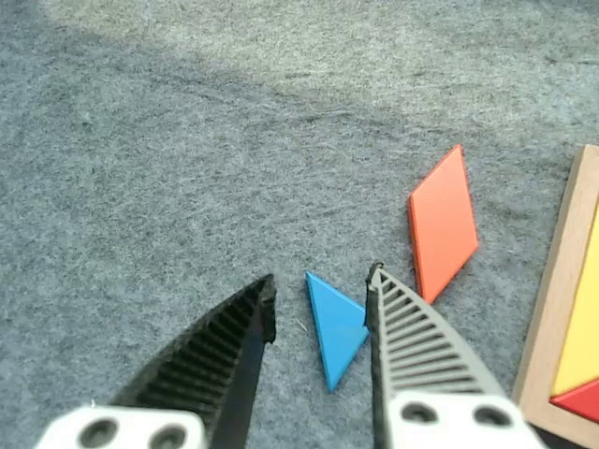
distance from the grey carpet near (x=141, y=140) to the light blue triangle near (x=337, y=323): 12.7 cm
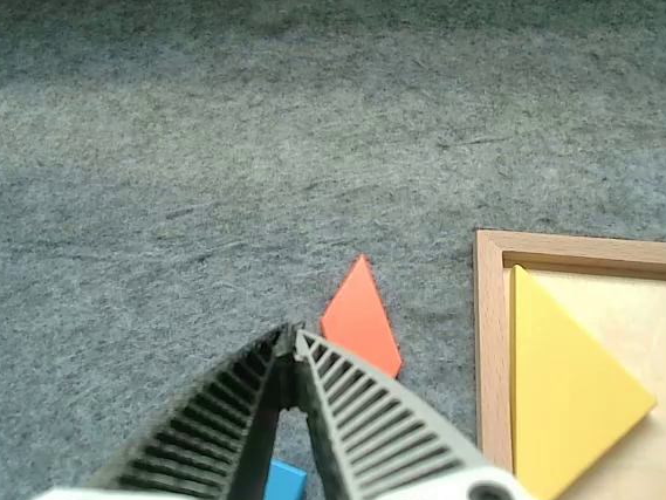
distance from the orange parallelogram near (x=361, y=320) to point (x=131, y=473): 12.9 cm
